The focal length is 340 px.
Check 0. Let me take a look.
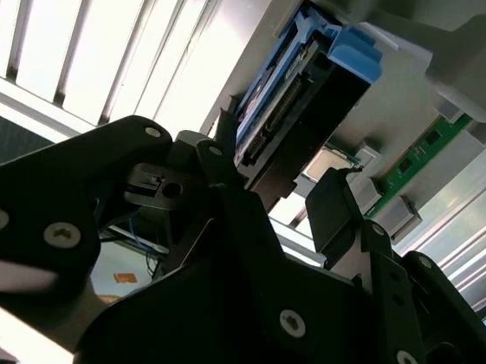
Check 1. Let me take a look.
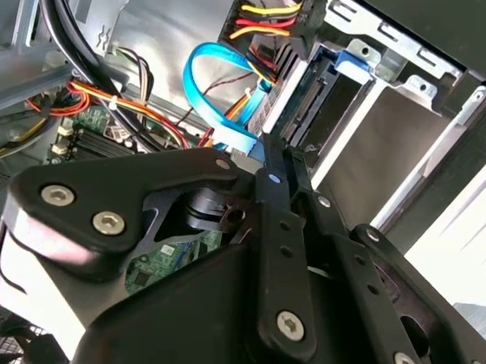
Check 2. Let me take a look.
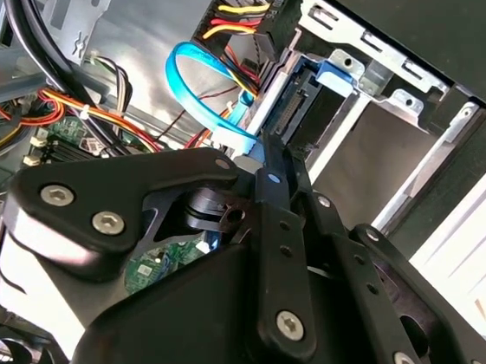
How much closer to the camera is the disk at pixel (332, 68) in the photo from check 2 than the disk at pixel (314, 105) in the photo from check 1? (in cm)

2.7 cm

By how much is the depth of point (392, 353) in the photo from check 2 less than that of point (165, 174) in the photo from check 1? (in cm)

3.0 cm

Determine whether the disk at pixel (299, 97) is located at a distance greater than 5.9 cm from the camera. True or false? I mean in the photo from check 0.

True

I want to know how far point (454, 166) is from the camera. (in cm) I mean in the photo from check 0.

28.3 cm

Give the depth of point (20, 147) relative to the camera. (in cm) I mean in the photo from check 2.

32.4 cm

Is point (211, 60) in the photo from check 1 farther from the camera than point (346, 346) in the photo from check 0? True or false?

True

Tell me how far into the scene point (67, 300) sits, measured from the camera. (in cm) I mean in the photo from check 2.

6.5 cm

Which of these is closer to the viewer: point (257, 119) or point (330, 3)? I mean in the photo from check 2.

Point (330, 3)

